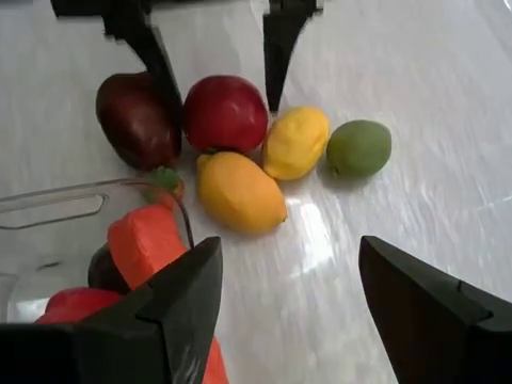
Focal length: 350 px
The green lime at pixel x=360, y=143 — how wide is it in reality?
approximately 5.2 cm
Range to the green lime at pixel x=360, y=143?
approximately 28.3 cm
